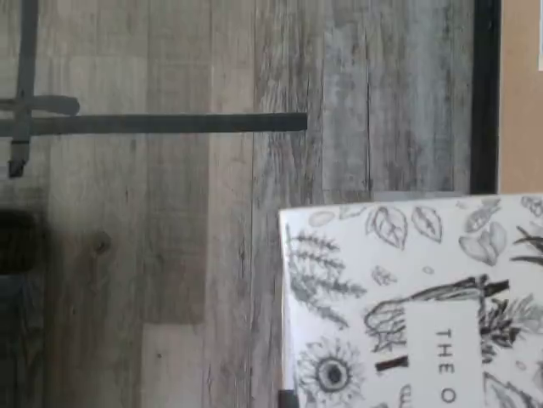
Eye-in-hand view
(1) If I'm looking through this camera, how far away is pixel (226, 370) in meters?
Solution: roughly 0.523 meters
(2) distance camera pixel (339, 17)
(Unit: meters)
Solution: roughly 0.533 meters
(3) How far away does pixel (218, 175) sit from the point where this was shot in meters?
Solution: roughly 0.531 meters
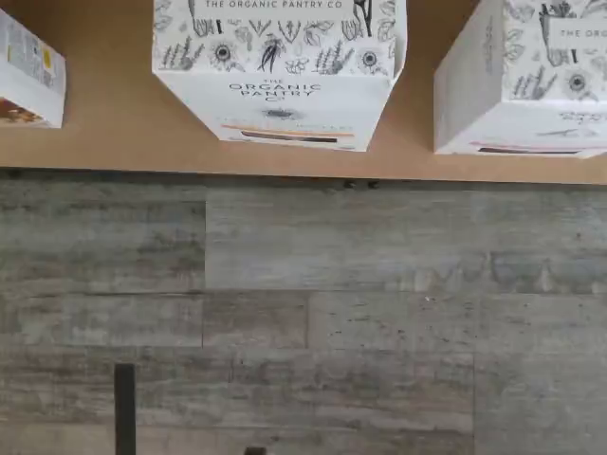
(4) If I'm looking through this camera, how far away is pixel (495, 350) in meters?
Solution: roughly 0.518 meters
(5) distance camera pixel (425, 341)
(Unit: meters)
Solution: roughly 0.521 meters
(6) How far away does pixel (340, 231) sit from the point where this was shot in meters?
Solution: roughly 0.529 meters
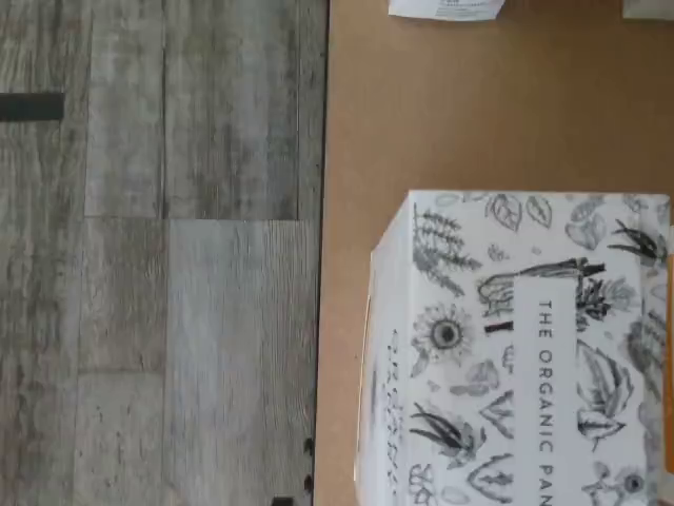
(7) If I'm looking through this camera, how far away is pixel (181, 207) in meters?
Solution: roughly 0.407 meters
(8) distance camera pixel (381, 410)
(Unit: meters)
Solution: roughly 0.191 meters
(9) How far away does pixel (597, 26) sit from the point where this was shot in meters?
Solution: roughly 0.348 meters
